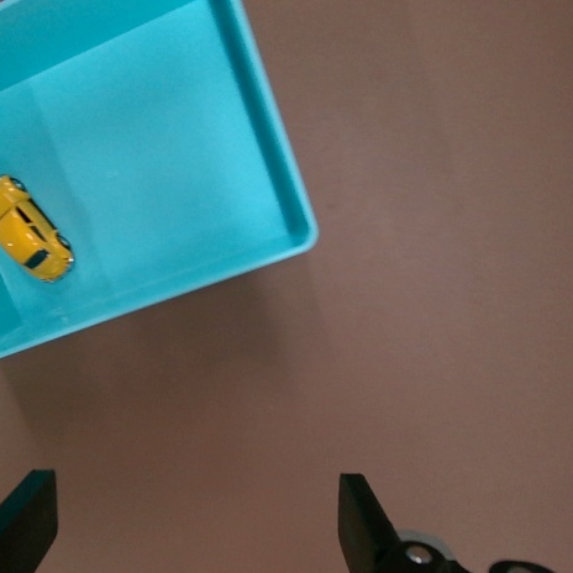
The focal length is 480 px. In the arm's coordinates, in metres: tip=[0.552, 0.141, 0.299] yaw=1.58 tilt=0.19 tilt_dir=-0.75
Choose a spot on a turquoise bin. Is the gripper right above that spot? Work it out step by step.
Turquoise bin: pixel (131, 111)
Going straight down, the gripper lands at: (260, 295)
Gap right in the picture ≈ -0.118 m
Gap up in the picture ≈ 0.172 m
Picture right, in the arm's axes = (cos(yaw), sin(yaw)) = (cos(1.58), sin(1.58)) = (-0.009, 1.000)
Picture up, in the arm's axes = (-sin(yaw), cos(yaw)) = (-1.000, -0.009)
Move = gap right × picture right + gap up × picture up = -0.118 × (-0.009, 1.000) + 0.172 × (-1.000, -0.009) = (-0.171, -0.120) m
Target = tip + move = (0.552, 0.141) + (-0.171, -0.120) = (0.381, 0.021) m
Length of the move = √((-0.171)² + (-0.120)²) = 0.209 m
Lined up (within 0.02 m)? 0.209 ≥ 0.02, so no
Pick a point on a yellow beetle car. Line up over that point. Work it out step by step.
Yellow beetle car: pixel (21, 227)
Going straight down, the gripper lands at: (260, 295)
Gap right in the picture ≈ -0.216 m
Gap up in the picture ≈ 0.069 m
Picture right, in the arm's axes = (cos(yaw), sin(yaw)) = (cos(1.58), sin(1.58)) = (-0.009, 1.000)
Picture up, in the arm's axes = (-sin(yaw), cos(yaw)) = (-1.000, -0.009)
Move = gap right × picture right + gap up × picture up = -0.216 × (-0.009, 1.000) + 0.069 × (-1.000, -0.009) = (-0.067, -0.217) m
Target = tip + move = (0.552, 0.141) + (-0.067, -0.217) = (0.485, -0.076) m
Length of the move = √((-0.067)² + (-0.217)²) = 0.227 m
Already lined up (within 0.02 m)? 0.227 ≥ 0.02, so no
